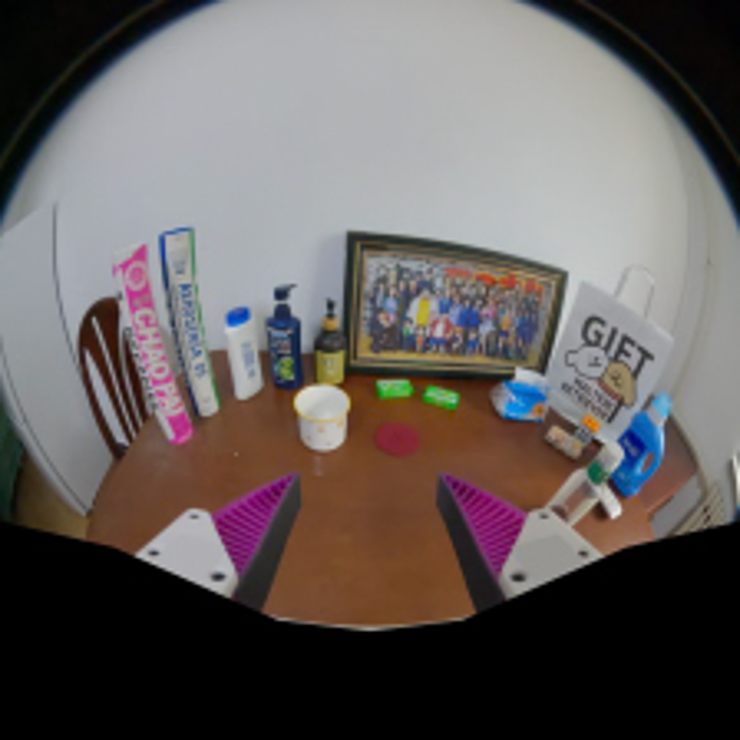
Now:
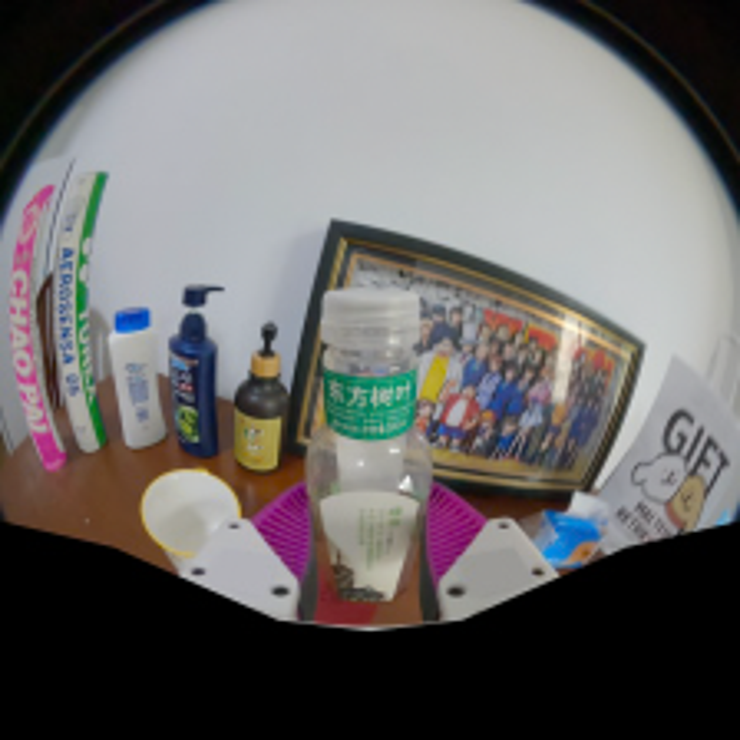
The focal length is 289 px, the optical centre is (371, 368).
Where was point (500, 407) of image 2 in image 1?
[465, 323]
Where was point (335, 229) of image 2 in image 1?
[351, 236]
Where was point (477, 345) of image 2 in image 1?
[444, 289]
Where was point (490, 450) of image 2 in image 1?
[464, 350]
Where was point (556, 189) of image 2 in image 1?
[489, 176]
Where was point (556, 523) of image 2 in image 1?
[512, 388]
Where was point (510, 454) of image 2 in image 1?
[478, 351]
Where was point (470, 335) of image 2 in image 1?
[439, 284]
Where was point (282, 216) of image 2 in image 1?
[308, 227]
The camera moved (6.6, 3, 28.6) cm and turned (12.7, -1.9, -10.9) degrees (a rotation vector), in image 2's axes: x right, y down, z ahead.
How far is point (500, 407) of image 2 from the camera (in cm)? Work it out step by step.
Same point in image 1: (465, 323)
Lens distortion: too large to triangulate
Estimated depth ≈ 40.1 cm
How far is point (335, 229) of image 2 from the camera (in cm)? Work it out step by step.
Same point in image 1: (351, 236)
Lens distortion: too large to triangulate
Estimated depth ≈ 34.2 cm
